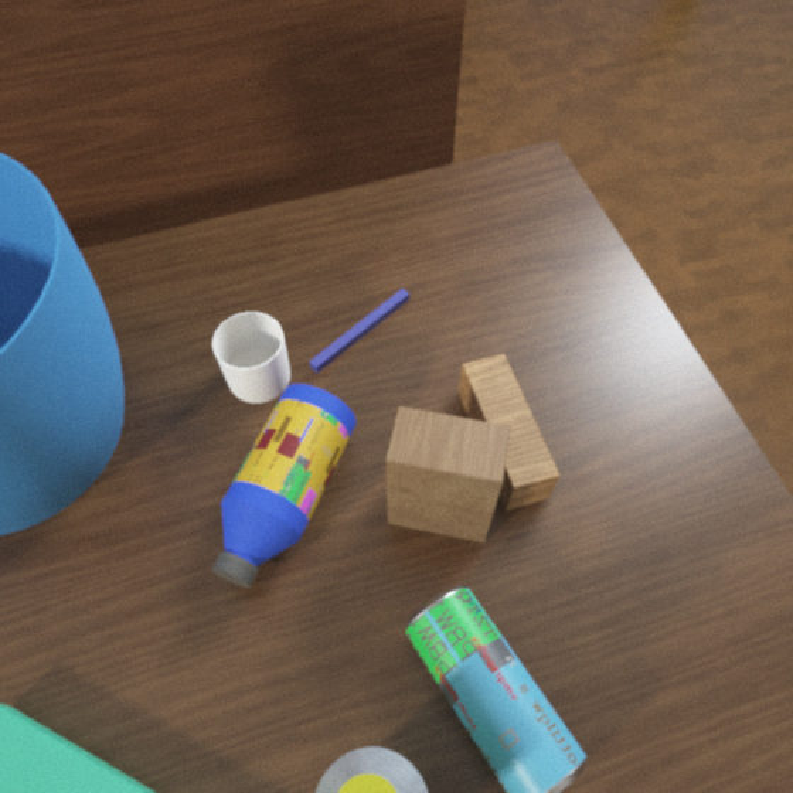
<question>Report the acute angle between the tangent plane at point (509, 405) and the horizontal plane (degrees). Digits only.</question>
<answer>0</answer>
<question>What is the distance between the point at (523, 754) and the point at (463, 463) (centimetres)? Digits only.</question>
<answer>17.7</answer>
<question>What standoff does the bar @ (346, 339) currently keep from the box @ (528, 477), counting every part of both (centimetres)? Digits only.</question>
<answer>10.1</answer>
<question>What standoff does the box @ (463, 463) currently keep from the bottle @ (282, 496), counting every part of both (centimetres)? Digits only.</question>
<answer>4.4</answer>
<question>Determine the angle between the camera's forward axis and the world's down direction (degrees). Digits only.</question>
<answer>31</answer>
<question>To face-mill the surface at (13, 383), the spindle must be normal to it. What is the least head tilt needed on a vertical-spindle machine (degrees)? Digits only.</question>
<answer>90</answer>
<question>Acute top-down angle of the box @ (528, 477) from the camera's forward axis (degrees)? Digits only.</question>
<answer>16</answer>
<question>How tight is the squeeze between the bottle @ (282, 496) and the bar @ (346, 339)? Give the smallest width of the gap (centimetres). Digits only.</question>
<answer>4.7</answer>
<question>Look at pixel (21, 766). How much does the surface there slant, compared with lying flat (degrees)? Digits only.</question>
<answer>0</answer>
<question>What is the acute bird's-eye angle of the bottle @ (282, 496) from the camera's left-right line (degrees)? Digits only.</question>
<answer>68</answer>
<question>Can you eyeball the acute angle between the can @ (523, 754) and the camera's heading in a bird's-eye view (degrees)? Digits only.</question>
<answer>33</answer>
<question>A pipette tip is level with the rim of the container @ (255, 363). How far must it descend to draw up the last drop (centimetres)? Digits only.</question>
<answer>4.8</answer>
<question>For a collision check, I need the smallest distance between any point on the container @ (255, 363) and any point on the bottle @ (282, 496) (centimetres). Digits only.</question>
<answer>2.1</answer>
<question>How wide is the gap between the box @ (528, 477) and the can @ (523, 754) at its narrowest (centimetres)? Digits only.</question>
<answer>7.8</answer>
